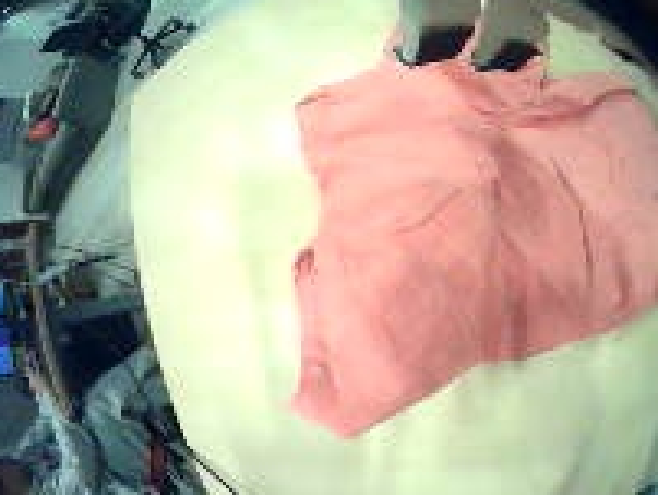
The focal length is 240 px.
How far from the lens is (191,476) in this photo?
1124mm

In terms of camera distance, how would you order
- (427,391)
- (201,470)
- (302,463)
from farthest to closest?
(201,470)
(302,463)
(427,391)

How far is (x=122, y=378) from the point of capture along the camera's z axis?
0.645 meters

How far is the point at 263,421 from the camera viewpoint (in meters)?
0.224

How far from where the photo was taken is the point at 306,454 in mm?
203

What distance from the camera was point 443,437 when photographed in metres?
0.166

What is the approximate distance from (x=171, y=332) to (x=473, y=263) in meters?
0.345

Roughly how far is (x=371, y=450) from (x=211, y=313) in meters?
0.234

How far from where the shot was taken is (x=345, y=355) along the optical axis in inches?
4.66

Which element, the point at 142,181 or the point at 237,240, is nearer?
the point at 237,240

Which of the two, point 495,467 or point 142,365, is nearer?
point 495,467

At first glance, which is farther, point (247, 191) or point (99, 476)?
point (99, 476)

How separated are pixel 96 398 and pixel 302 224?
0.997 metres

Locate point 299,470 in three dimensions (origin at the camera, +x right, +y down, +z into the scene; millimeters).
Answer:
(-29, 254, 203)

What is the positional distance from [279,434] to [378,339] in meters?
0.205

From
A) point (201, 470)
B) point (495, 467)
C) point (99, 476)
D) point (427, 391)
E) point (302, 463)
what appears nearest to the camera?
point (427, 391)

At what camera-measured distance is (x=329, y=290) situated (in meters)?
0.143

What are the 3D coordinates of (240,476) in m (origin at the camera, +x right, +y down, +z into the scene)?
(-0.123, 0.317, 0.228)

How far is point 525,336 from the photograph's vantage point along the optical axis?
0.458 ft

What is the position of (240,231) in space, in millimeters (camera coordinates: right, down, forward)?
(-90, -20, 249)

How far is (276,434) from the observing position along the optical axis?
0.217m

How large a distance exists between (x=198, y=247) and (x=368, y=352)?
0.784ft

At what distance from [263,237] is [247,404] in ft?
0.632
